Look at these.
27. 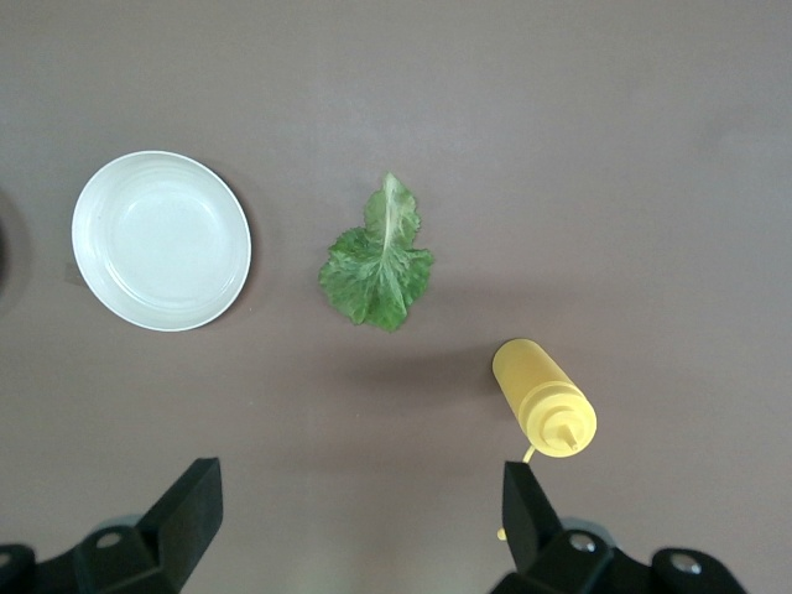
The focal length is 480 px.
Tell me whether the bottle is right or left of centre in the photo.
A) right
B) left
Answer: A) right
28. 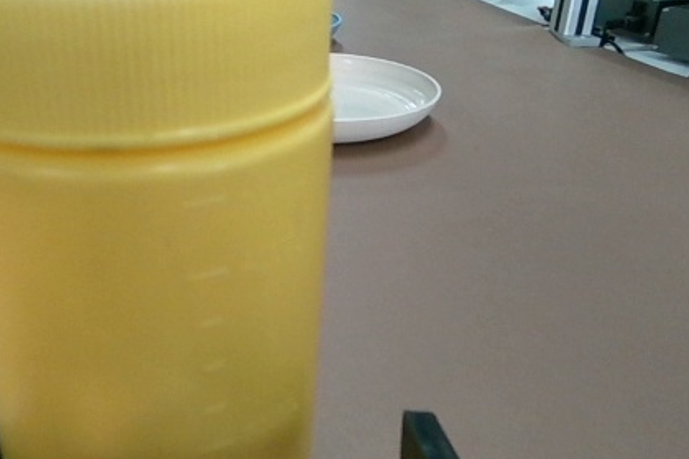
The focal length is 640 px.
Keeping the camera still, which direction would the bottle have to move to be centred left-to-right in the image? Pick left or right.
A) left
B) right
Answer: B) right
